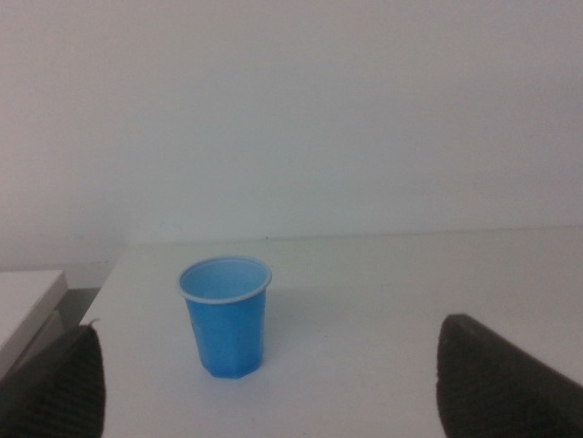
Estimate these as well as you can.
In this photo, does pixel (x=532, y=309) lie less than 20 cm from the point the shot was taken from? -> no
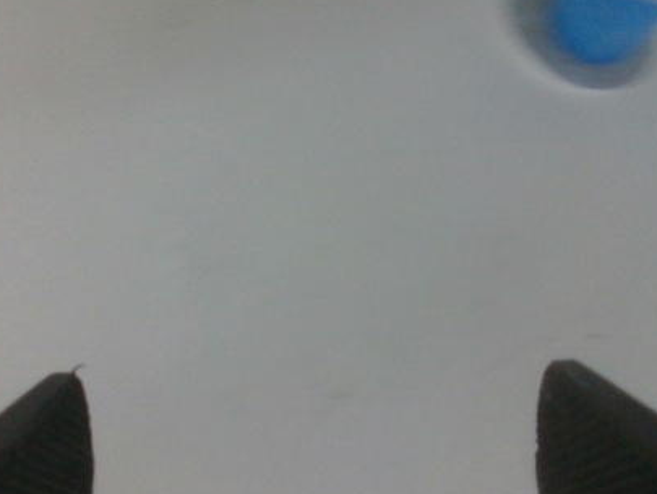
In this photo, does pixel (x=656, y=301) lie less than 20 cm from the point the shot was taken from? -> no
